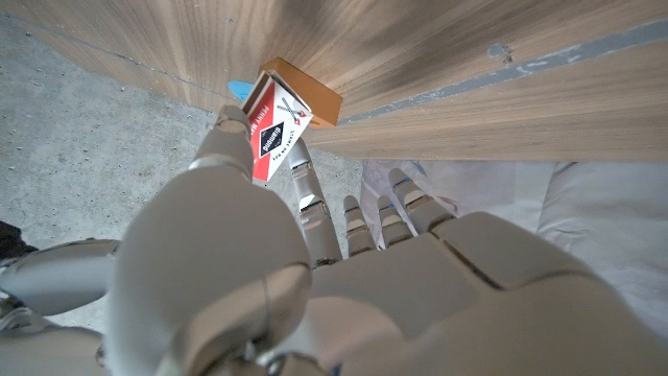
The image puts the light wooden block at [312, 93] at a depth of 28.2 centimeters.
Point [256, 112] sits 12.0 centimeters from the camera.
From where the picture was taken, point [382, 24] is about 16.7 centimeters away.
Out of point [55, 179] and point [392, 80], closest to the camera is point [392, 80].
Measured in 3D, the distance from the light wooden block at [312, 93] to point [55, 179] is 64.4 centimeters.
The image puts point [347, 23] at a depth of 17.5 centimeters.
